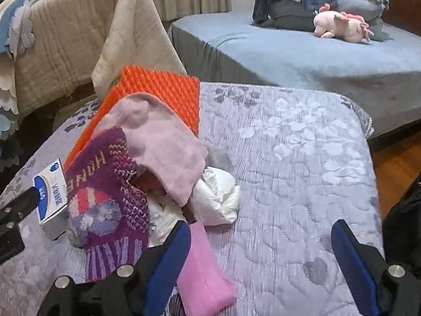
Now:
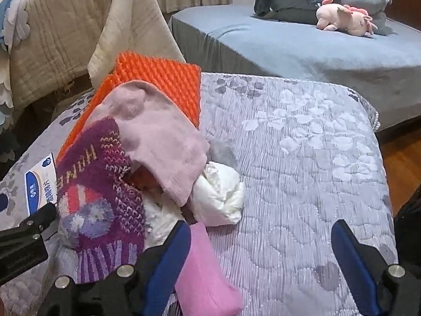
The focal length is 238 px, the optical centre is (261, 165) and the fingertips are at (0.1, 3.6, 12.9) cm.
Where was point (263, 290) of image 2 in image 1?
[256, 284]
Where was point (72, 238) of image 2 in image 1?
[82, 236]
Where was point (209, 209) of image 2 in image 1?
[207, 210]
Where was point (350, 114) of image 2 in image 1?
[342, 121]
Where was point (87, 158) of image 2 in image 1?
[96, 163]
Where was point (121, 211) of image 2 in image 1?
[128, 211]
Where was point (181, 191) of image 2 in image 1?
[182, 193]
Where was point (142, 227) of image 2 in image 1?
[147, 225]
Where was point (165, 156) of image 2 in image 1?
[168, 161]
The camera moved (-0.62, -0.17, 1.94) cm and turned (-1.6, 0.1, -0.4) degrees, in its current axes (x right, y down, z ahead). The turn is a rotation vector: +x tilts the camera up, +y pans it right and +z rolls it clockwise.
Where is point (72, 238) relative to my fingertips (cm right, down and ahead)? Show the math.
Same point in image 1: (82, 236)
Lens distortion: too large to triangulate
Depth by eye ≈ 14.1 cm
Right of the camera ≈ -15.4 cm
Down from the camera ≈ 6.0 cm
From the fingertips = (right, down, depth) - fingertips = (-15.4, 6.0, 14.1) - (0.1, 3.6, 12.9) = (-15.5, 2.4, 1.2) cm
If I closed now, would that point be between the fingertips? no
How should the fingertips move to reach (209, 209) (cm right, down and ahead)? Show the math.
Same point in image 1: (207, 210)
Lens distortion: small
Corrected for the turn = (207, 210) rotated by (1.6, -0.1, 0.4) degrees = (207, 203)
Parallax in y = 203 - 209 = -6 px, too small to triangulate
Depth by eye ≈ 17.4 cm
Right of the camera ≈ -4.0 cm
Down from the camera ≈ 3.4 cm
From the fingertips = (right, down, depth) - fingertips = (-4.0, 3.4, 17.4) - (0.1, 3.6, 12.9) = (-4.1, -0.2, 4.5) cm
If I closed now, would that point be between the fingertips? no
